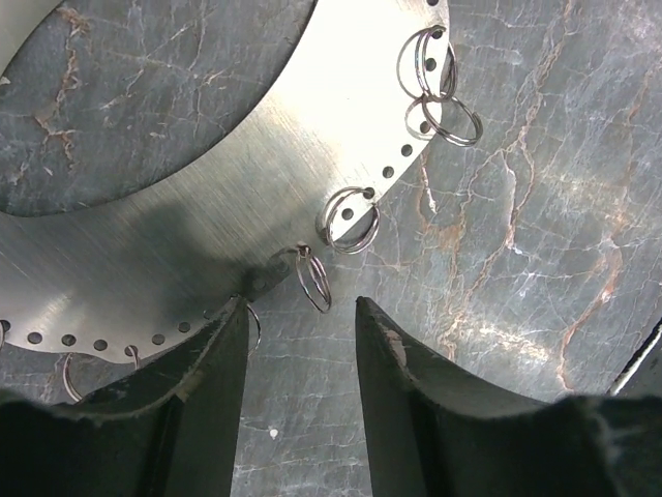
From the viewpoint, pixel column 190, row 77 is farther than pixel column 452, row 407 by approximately 64 mm.
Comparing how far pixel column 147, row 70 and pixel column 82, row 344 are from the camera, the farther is pixel column 82, row 344.
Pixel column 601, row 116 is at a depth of 176 mm.
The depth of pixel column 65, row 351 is 143 mm.
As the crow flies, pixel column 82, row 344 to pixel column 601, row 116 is 206 mm.
